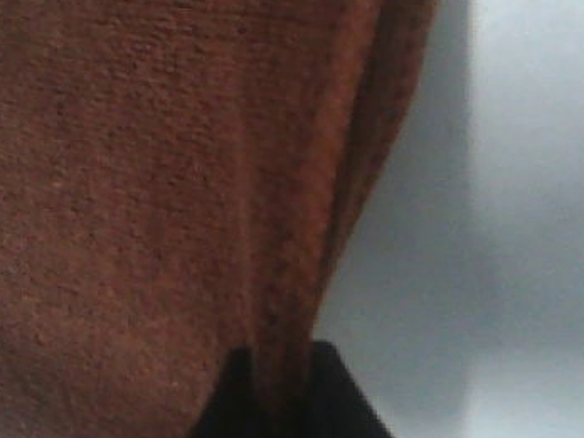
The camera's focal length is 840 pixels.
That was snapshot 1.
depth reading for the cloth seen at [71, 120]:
14 centimetres
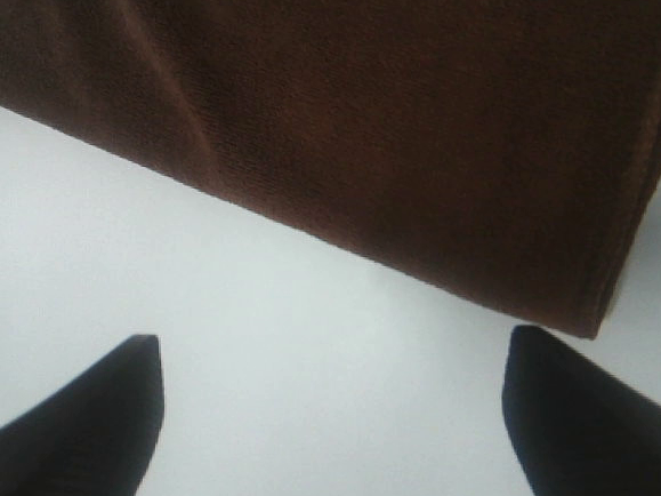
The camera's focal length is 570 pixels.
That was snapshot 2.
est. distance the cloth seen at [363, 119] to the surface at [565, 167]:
6 centimetres
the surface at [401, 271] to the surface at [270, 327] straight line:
6 centimetres
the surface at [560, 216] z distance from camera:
16 centimetres
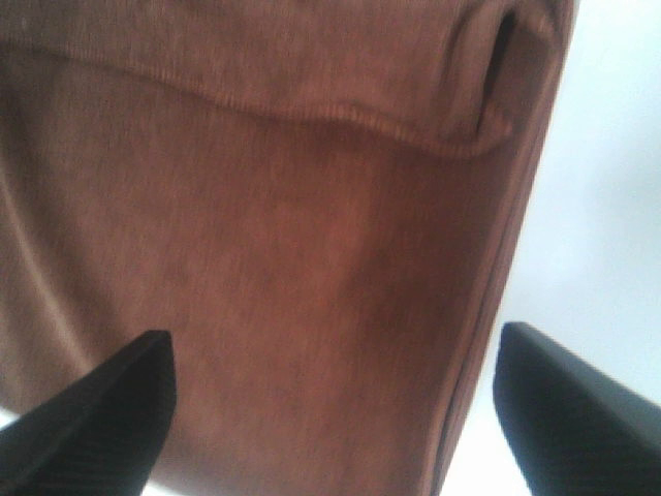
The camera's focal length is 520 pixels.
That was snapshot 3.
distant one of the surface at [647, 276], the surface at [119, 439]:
The surface at [647, 276]
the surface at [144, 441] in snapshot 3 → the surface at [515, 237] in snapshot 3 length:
15 centimetres
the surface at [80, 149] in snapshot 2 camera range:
23 centimetres
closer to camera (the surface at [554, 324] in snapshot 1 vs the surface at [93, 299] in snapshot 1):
The surface at [554, 324] in snapshot 1
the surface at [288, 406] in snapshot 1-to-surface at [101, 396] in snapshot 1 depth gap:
5 centimetres
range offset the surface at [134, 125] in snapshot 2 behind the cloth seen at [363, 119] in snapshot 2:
3 centimetres
